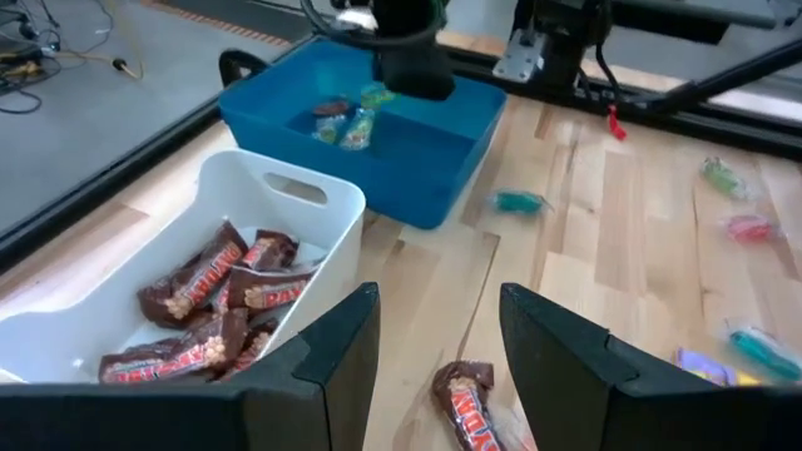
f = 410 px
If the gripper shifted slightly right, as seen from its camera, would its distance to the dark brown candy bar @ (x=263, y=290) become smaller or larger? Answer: larger
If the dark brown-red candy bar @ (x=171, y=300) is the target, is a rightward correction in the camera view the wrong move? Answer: yes
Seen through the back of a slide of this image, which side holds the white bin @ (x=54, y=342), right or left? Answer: right
